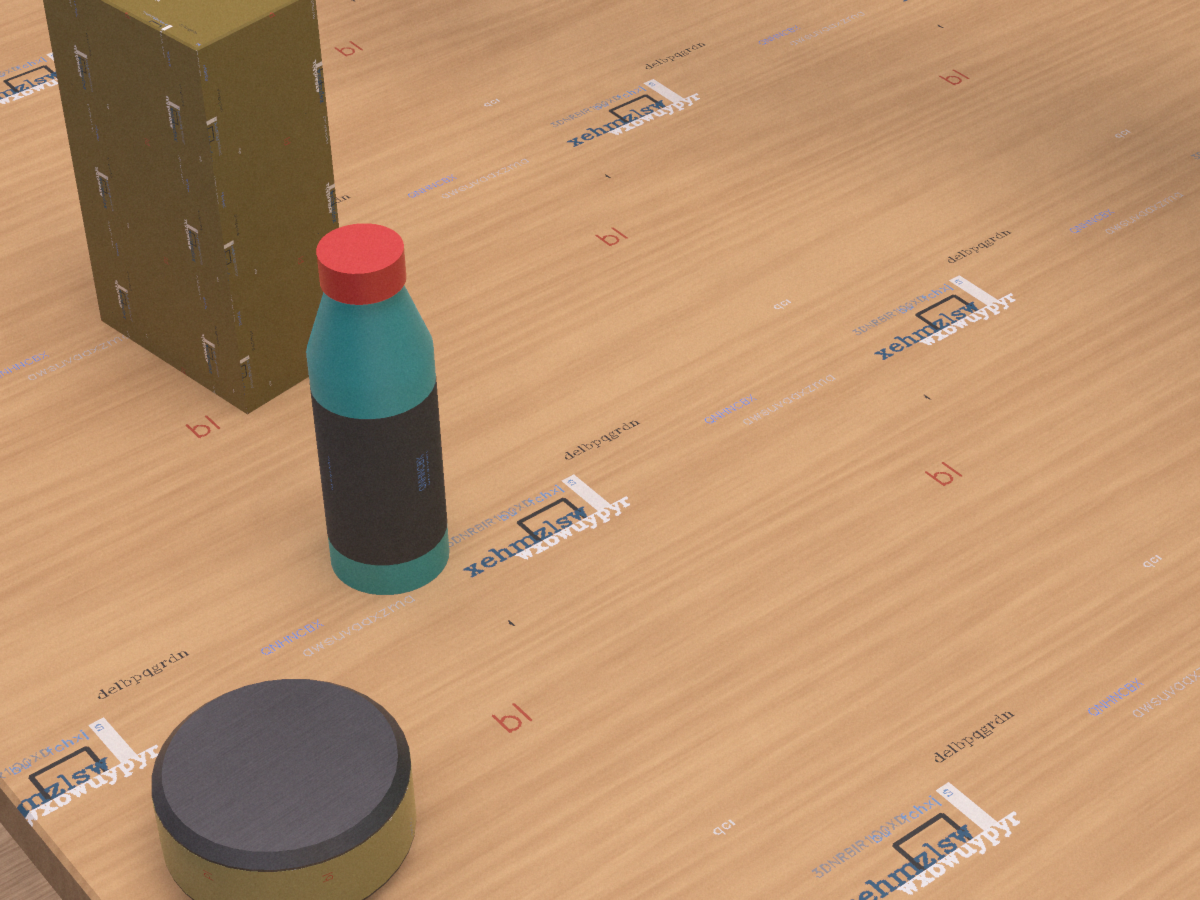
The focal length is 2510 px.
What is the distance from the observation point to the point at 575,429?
39.51 inches

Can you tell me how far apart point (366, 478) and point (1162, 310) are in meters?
0.366

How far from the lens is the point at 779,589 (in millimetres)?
929

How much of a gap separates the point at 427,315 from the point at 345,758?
0.292m

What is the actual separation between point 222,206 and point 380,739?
236 mm

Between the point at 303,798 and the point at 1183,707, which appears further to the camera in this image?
the point at 1183,707

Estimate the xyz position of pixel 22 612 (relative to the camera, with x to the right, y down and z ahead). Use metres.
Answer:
(-0.214, 0.060, 0.927)

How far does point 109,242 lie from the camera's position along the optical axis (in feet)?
3.361

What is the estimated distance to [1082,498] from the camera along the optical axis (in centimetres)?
96.5

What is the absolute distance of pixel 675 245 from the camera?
110.0 cm

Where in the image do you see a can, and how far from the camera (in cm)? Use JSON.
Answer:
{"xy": [285, 795], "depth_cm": 80.7}

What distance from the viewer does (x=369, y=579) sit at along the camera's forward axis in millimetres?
927

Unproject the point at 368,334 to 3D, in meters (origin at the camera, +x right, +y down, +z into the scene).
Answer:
(-0.080, -0.040, 0.861)

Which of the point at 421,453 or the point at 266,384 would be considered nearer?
the point at 421,453

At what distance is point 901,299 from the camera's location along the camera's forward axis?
3.499 ft

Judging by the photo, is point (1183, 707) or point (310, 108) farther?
point (310, 108)

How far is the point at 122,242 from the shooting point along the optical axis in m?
1.017

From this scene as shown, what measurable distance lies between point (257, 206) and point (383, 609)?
166 millimetres
